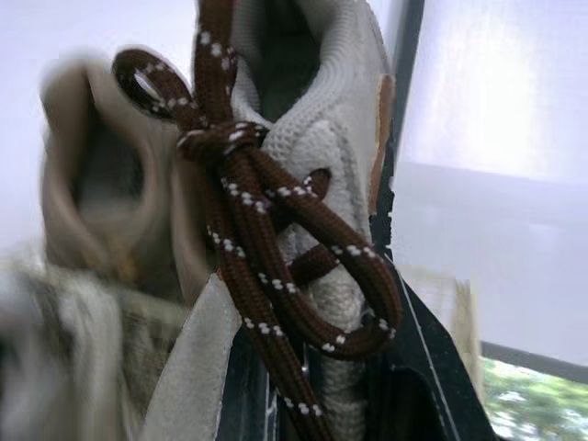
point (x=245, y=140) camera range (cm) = 6.2
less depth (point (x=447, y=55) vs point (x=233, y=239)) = point (x=233, y=239)
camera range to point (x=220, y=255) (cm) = 6.6
